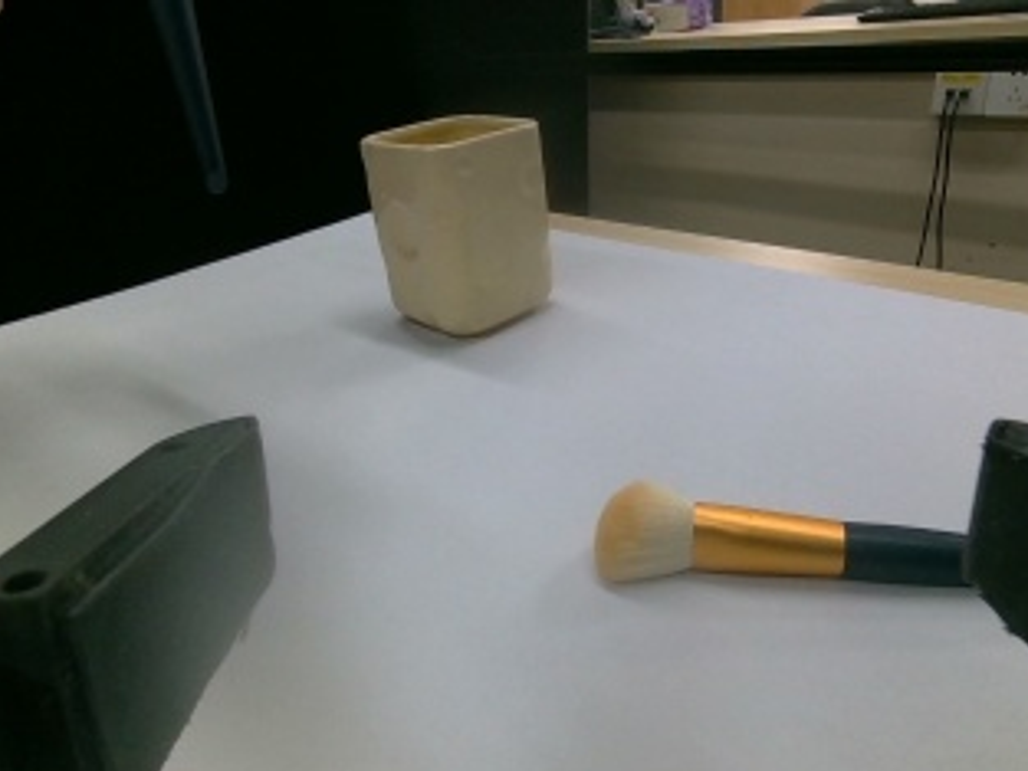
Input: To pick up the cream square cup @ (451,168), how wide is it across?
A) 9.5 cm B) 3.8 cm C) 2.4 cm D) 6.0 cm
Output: A
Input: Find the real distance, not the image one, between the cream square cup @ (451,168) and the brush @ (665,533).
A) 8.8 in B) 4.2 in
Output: A
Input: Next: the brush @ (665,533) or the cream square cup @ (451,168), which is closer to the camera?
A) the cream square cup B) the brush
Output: B
